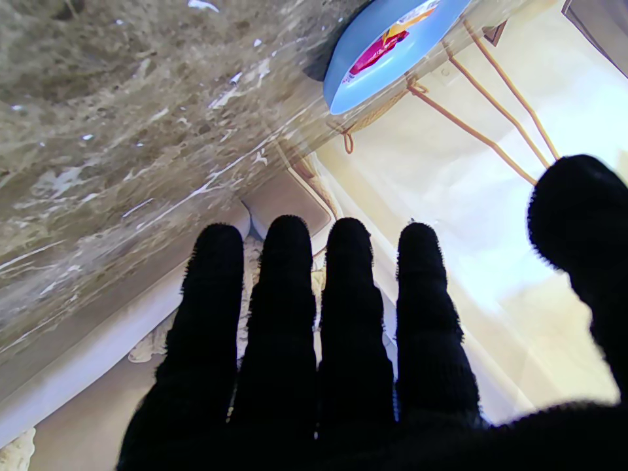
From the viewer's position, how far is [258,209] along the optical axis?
54.4 centimetres

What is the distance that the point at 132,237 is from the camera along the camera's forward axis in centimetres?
33.7

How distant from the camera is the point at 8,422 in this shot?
0.45m

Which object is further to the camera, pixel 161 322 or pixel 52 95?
pixel 161 322

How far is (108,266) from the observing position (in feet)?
1.24

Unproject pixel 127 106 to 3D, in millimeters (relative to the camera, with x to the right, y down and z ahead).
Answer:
(-82, -57, 162)

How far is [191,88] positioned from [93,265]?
0.23m

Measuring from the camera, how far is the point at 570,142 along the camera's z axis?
0.59 m

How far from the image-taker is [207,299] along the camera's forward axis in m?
0.10

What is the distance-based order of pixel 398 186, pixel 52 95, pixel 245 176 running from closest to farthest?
1. pixel 52 95
2. pixel 245 176
3. pixel 398 186

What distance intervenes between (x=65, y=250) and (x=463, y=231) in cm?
50.2

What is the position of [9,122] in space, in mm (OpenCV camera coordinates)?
(-106, -39, 129)

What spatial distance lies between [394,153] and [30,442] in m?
0.63

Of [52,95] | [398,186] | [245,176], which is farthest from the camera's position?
[398,186]

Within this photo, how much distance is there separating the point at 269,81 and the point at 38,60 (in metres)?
0.14

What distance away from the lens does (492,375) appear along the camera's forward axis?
1.658 ft

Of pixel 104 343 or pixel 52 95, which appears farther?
pixel 104 343

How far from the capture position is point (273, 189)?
54.7 cm

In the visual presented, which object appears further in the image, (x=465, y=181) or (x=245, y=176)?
(x=465, y=181)

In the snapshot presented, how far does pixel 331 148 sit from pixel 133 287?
34.7cm

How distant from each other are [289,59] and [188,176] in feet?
0.41

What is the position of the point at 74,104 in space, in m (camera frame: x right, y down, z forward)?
(-0.091, -0.050, 0.141)

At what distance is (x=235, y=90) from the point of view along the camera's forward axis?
21.0cm
